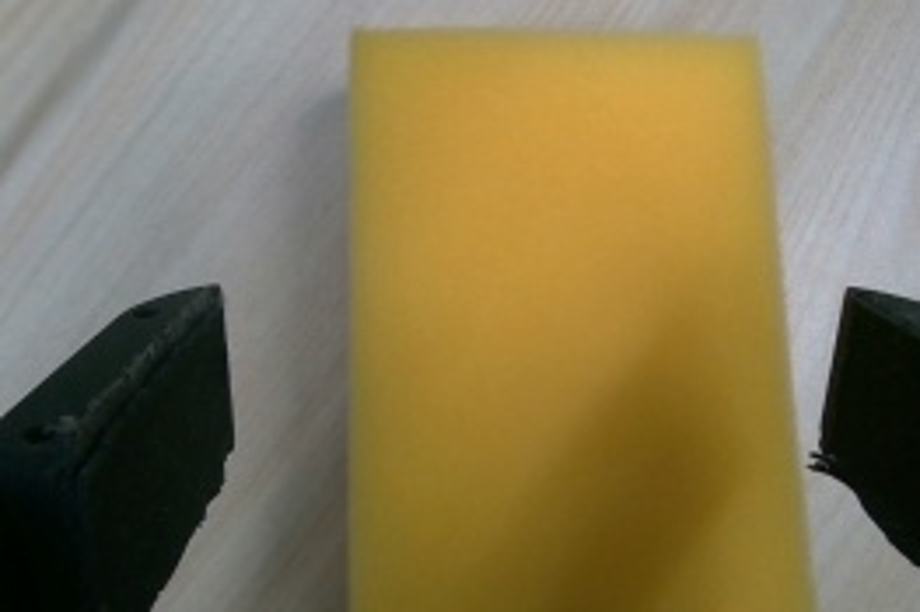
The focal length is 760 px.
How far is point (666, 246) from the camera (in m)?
0.120
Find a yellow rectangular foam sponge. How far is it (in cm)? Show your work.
Position in the image: (578, 547)
Edge pixels: (355, 363), (785, 363)
Size in pixels = 785 - 355 = 430 px
Actual size: about 6.7 cm
Distance from the camera = focal length * actual size / size in pixels = 760 * 6.7 / 430 = 11.8 cm
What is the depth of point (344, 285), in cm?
14.6
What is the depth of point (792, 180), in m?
0.157
